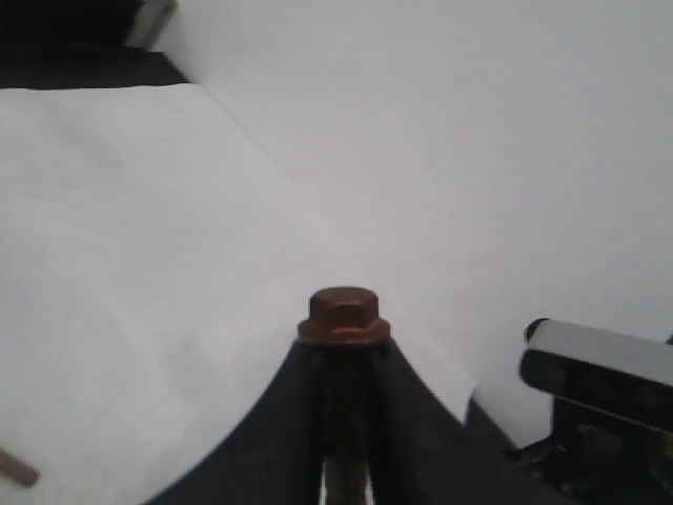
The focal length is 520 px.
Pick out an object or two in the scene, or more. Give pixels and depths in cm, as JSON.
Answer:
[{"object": "copper bolt", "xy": [344, 319], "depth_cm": 11.0}]

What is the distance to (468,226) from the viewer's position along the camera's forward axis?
24.88 inches

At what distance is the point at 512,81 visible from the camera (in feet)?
1.849

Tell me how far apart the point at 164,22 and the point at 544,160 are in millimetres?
527

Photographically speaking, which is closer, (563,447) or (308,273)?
(563,447)

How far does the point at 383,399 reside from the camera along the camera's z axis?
0.289 ft

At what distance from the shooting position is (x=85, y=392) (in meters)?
0.359

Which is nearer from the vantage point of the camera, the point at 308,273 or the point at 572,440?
the point at 572,440

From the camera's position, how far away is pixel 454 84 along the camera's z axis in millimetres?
589

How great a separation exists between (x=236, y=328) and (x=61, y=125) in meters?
0.258

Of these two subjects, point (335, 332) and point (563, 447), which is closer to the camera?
point (335, 332)

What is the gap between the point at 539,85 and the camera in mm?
554

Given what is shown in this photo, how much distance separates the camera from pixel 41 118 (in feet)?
1.619

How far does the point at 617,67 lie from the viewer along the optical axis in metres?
0.520

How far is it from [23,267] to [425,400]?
0.387 m

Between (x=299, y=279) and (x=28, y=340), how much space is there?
0.986 ft

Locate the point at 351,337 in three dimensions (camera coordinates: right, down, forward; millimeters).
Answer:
(3, 22, 107)

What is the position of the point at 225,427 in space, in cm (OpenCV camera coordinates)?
(-8.9, 15.7, 41.5)
